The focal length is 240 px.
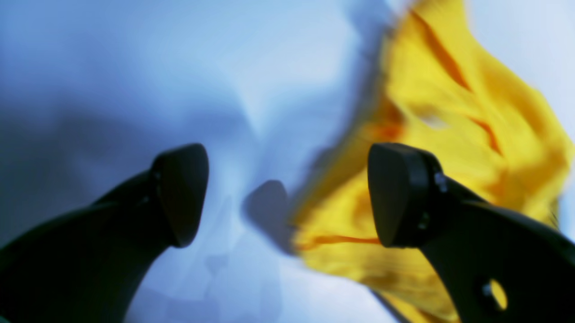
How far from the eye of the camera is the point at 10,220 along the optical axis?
0.155 meters

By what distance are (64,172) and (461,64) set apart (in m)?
0.292

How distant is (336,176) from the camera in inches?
7.69

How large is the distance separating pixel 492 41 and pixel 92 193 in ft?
1.307

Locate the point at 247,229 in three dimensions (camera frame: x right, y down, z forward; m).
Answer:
(-0.035, 0.052, 0.192)

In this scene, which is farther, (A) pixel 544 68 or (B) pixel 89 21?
(A) pixel 544 68

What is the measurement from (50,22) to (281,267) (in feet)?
0.812

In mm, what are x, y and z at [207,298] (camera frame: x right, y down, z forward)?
(-64, 102, 184)

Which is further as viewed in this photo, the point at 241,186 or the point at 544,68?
the point at 544,68

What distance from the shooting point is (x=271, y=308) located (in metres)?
0.191

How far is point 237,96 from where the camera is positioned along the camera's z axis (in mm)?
200

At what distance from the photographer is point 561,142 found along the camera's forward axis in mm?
186

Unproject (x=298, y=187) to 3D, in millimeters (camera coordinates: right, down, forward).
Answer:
(5, 19, 202)

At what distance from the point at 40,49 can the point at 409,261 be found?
0.310m

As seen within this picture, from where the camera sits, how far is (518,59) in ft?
0.868

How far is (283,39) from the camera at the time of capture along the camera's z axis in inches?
8.35

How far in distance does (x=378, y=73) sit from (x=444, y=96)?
0.066 m

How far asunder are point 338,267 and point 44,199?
0.696 feet

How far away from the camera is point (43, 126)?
16.5 centimetres

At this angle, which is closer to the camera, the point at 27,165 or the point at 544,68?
the point at 27,165

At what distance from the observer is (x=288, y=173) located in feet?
0.662
